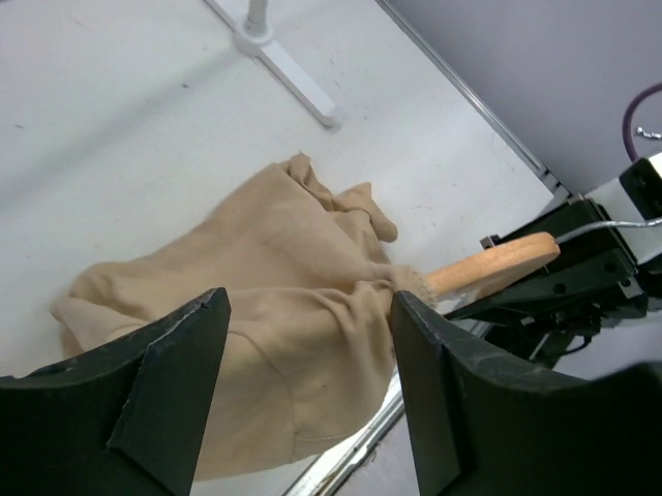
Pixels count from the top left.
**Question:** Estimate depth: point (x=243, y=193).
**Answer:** about 52.2 centimeters

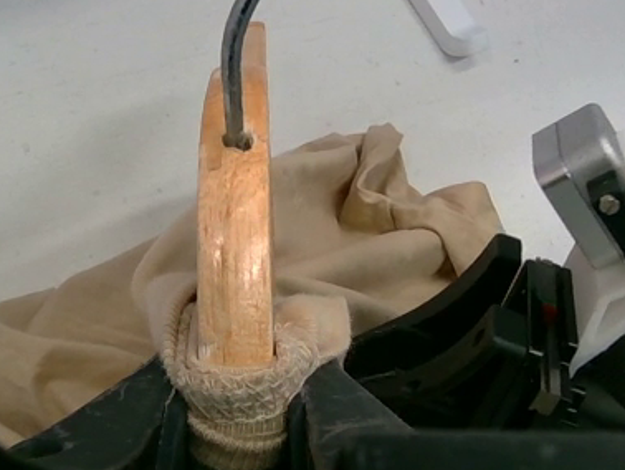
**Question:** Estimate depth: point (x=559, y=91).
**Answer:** about 59.5 centimeters

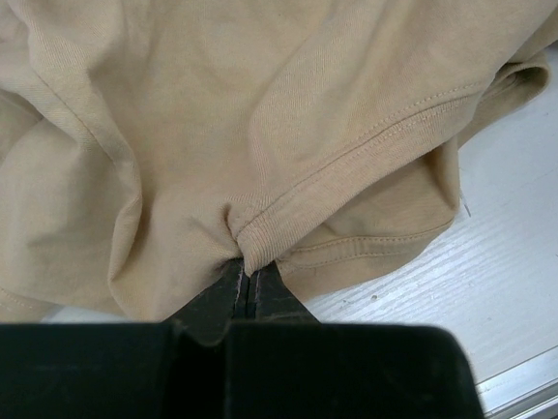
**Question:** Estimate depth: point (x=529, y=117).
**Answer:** about 22.5 centimeters

